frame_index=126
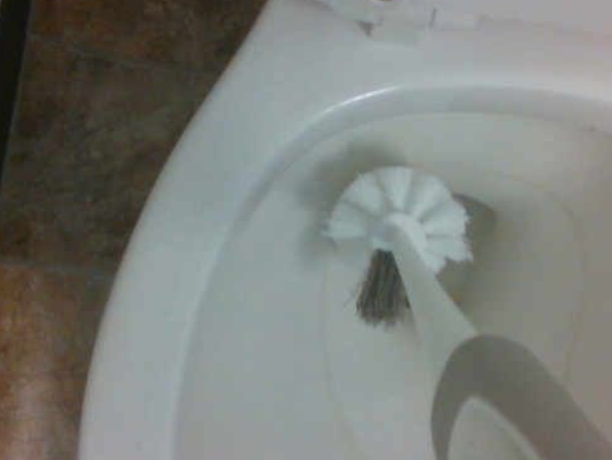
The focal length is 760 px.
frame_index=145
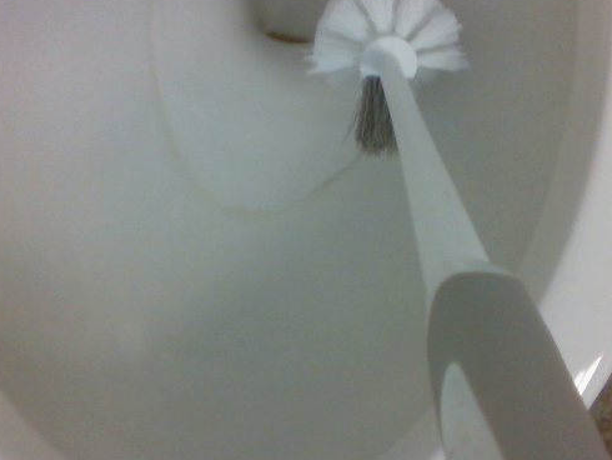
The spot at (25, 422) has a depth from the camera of 34.1cm.
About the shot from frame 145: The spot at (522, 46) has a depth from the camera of 35.3cm.
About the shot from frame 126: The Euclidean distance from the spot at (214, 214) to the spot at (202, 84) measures 57.3cm.
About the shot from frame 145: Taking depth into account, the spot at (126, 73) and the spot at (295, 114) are 10.9cm apart.
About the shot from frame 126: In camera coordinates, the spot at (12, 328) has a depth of 81.9cm.
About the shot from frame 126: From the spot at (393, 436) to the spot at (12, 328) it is 49.6cm.
